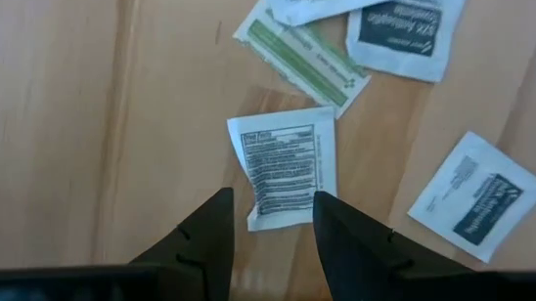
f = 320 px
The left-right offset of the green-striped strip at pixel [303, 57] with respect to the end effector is 0.014 m right.
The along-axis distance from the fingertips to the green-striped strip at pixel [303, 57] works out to 0.049 m.
